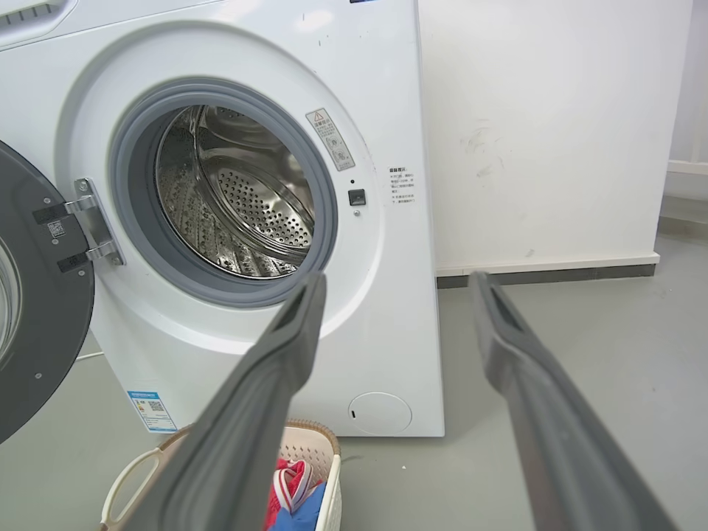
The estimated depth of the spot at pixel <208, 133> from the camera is 0.905 meters.
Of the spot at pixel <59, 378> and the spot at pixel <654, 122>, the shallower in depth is the spot at pixel <59, 378>.
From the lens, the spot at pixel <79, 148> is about 0.552 meters away.
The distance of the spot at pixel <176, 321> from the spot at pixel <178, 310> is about 0.025 meters.
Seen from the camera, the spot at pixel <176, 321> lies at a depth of 0.657 meters.
